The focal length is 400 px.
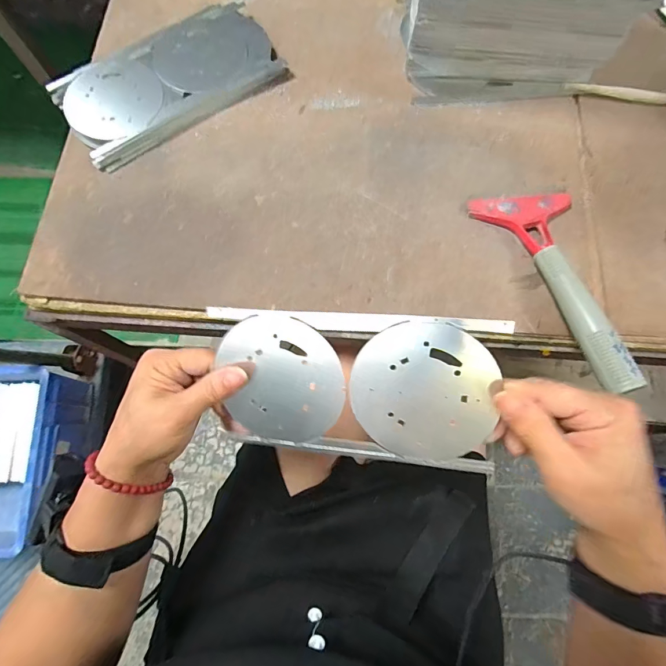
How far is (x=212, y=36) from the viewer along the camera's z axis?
0.426m

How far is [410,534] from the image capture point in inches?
17.47

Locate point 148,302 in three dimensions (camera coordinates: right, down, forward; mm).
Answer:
(-168, -28, 368)

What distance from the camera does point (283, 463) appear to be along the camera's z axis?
1.348 ft

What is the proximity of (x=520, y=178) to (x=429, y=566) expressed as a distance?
0.418 metres

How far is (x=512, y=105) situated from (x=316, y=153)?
0.219 m

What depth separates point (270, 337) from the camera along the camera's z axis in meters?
0.267

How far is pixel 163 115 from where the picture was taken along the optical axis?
1.341 ft

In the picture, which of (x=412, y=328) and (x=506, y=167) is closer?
(x=412, y=328)

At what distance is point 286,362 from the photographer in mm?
272

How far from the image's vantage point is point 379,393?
261 mm

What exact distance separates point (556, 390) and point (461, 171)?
260mm

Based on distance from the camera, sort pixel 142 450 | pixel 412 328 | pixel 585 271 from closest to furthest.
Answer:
1. pixel 412 328
2. pixel 142 450
3. pixel 585 271

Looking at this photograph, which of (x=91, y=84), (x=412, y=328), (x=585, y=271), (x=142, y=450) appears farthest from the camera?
(x=91, y=84)

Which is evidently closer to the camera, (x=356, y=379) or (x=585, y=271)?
(x=356, y=379)

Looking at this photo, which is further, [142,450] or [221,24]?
[221,24]

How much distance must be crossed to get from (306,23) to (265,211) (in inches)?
9.46

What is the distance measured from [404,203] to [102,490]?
34.9cm

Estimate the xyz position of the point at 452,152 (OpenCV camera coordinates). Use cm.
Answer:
(12.2, -18.3, 40.5)

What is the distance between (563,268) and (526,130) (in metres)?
0.172

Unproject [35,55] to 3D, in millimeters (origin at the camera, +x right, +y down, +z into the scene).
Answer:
(-595, -553, 819)

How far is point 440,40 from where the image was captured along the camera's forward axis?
0.388 m

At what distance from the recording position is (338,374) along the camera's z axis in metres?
0.266
